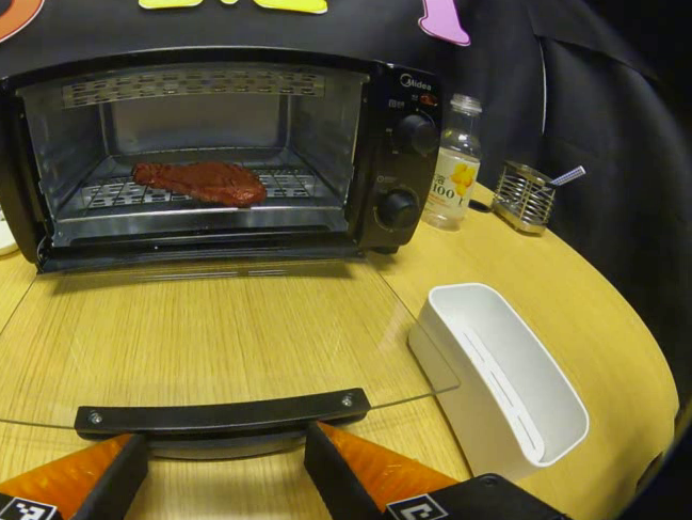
Q1. How far apart, point to point, are the oven door handle near column 222, row 416 and the spot at column 283, row 201?
A1. 8.5 inches

Q2. Tell me the distance from the viewpoint to the oven door handle near column 222, row 416.
A2. 5.2 inches

Q3. How much distance separates the camera from the spot at column 78, row 329?
A3. 7.0 inches

Q4. How far is the spot at column 501, row 229 from me, looking through this camera?
A4. 19.1 inches

Q5. Could you estimate how far the spot at column 393, row 333 is from the camera?
A5. 9.7 inches

Q6. What's the spatial distance between the spot at column 393, row 333 and the spot at column 170, row 229?
A6. 7.9 inches

